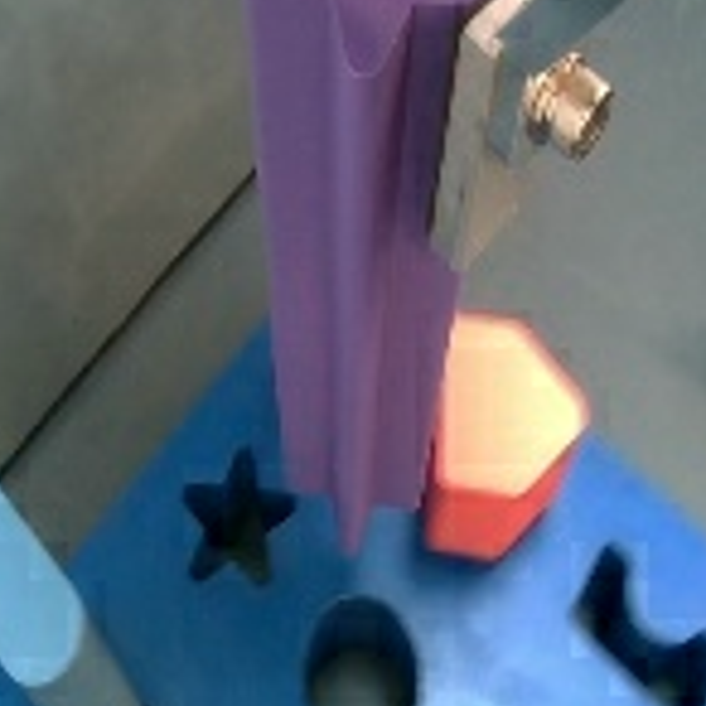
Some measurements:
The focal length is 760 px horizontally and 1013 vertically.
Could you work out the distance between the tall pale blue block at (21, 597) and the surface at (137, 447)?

18.7 centimetres

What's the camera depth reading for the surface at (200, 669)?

28.0 centimetres

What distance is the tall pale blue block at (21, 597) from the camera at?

18.6 centimetres

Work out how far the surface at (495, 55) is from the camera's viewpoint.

10.8 centimetres

